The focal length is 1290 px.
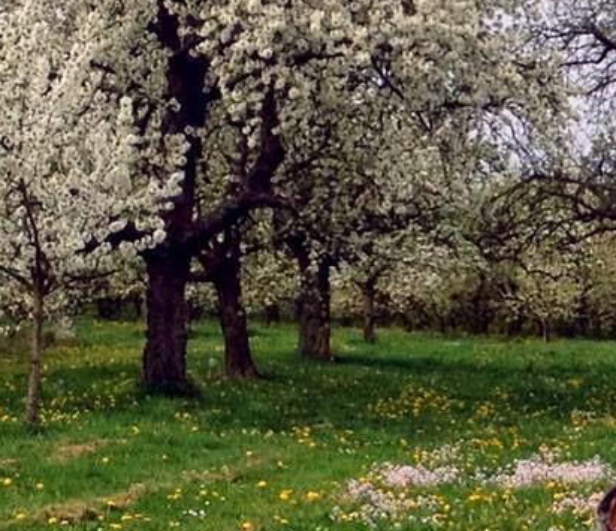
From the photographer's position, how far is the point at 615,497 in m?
9.47

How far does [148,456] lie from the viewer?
71.0 feet

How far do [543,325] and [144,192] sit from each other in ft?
187

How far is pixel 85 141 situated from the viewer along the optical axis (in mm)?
24290

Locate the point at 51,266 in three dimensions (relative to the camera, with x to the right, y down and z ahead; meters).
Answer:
(-4.73, 0.00, 24.55)

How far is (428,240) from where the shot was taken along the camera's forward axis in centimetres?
3134

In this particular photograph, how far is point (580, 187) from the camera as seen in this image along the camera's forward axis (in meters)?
34.3

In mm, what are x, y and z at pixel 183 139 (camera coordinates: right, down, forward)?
(-2626, -2666, 27447)

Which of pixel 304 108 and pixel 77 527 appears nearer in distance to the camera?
pixel 77 527

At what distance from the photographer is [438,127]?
95.8 feet

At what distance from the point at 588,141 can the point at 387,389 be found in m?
8.71

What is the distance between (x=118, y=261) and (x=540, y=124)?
9.67m

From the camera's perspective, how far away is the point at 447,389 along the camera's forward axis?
115 ft

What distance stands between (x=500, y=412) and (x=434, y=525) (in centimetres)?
1490

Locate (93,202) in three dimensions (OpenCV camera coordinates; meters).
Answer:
(-3.95, -1.18, 24.29)

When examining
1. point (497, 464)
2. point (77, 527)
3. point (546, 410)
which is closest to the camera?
point (77, 527)

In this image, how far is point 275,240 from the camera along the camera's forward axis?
33.7m

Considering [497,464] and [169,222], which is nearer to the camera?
[497,464]

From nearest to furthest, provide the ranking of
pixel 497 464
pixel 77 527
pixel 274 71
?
pixel 77 527 < pixel 497 464 < pixel 274 71

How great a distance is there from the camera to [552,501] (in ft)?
55.3

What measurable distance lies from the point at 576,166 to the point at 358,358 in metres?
16.0

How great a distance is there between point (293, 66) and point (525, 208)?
11.4 metres

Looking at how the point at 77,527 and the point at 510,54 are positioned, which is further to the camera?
the point at 510,54
